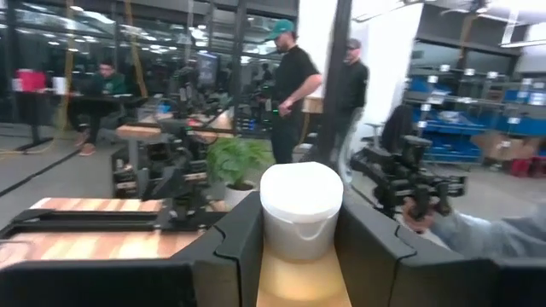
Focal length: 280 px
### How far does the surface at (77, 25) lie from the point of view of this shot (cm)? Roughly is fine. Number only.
396

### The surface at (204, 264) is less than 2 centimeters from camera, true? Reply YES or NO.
NO

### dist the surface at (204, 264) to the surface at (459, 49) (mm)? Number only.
5854

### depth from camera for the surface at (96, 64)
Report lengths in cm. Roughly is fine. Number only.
408

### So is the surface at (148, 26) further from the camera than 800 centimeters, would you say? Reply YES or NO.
NO

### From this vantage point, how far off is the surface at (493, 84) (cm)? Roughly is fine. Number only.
469

